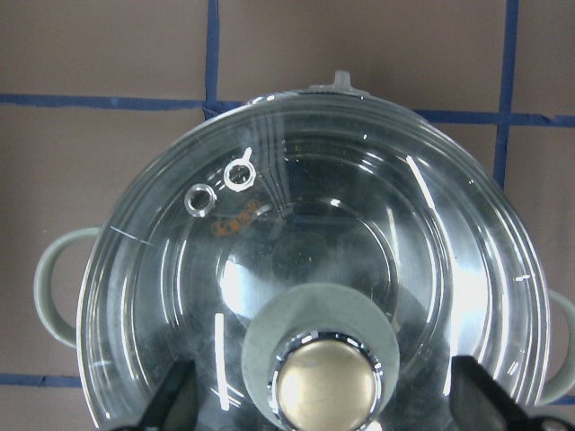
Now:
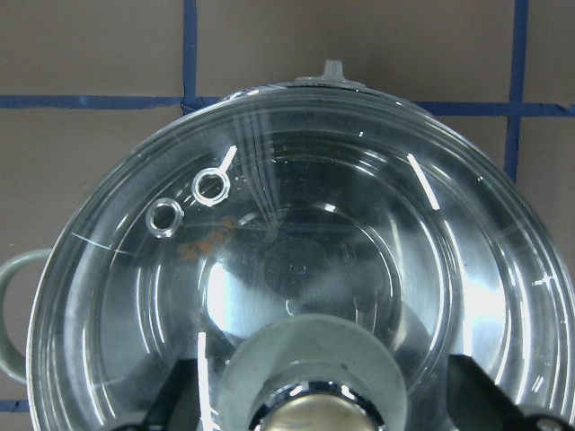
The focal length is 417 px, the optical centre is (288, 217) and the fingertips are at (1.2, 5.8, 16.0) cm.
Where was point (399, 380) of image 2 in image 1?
[393, 339]
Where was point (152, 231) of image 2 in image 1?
[189, 210]
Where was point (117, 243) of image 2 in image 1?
[153, 225]
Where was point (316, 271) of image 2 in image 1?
[322, 260]
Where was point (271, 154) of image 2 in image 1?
[284, 153]
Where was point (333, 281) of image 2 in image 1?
[338, 269]
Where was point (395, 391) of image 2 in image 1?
[390, 348]
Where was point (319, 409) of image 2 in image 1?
[328, 351]
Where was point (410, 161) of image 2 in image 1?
[408, 161]
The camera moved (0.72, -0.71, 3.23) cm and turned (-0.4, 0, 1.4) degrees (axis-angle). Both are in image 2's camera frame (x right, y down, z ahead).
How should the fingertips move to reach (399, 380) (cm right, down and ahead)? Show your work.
In image 1: (393, 339)
Lens distortion: small
Corrected for the turn = (393, 339) rotated by (0.4, 0, -1.4) degrees = (396, 333)
Shift in y = 333 - 380 = -47 px
Pixels from centre = 333 - 217 = 116 px
Depth = (focal length * move down - pixels from centre * move ahead) / shift = (417 * (-0.71) - 116 * 3.23) / (-47) = (-296.07 - 374.68) / (-47) = -670.75 / (-47) = 14.3 cm
Right of the camera = (x - centre x) * depth / focal length = (399 - 288) * 14.3 / 417 = 3.8 cm
Down from the camera = (y - centre y) * depth / focal length = (380 - 217) * 14.3 / 417 = 5.6 cm
From the fingertips = (right, down, depth) - fingertips = (3.8, 5.6, 14.3) - (1.2, 5.8, 16.0) = (2.6, -0.2, -1.7) cm
Between the fingers? maybe
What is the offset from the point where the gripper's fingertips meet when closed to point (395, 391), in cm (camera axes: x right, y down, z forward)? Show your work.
In image 1: (390, 348)
Lens distortion: small
Corrected for the turn = (390, 348) rotated by (0.4, 0, -1.4) degrees = (393, 342)
Shift in y = 342 - 391 = -49 px
Pixels from centre = 342 - 217 = 125 px
Depth = (focal length * move down - pixels from centre * move ahead) / shift = (417 * (-0.71) - 125 * 3.23) / (-49) = (-296.07 - 403.75) / (-49) = -699.82 / (-49) = 14.3 cm
Right of the camera = (x - centre x) * depth / focal length = (395 - 288) * 14.3 / 417 = 3.7 cm
Down from the camera = (y - centre y) * depth / focal length = (391 - 217) * 14.3 / 417 = 6.0 cm
From the fingertips = (right, down, depth) - fingertips = (3.7, 6.0, 14.3) - (1.2, 5.8, 16.0) = (2.5, 0.2, -1.7) cm
Between the fingers? maybe
